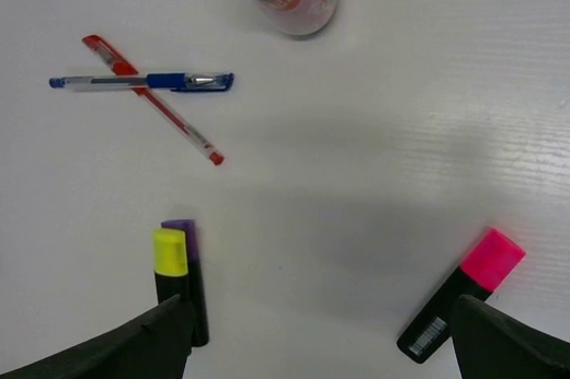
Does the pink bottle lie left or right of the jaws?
left

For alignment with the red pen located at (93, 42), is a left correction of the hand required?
yes

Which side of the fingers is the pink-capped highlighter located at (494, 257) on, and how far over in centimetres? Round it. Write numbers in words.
right by eleven centimetres

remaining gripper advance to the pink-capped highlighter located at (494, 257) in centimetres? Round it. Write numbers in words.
nine centimetres

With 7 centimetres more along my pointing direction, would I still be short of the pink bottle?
yes

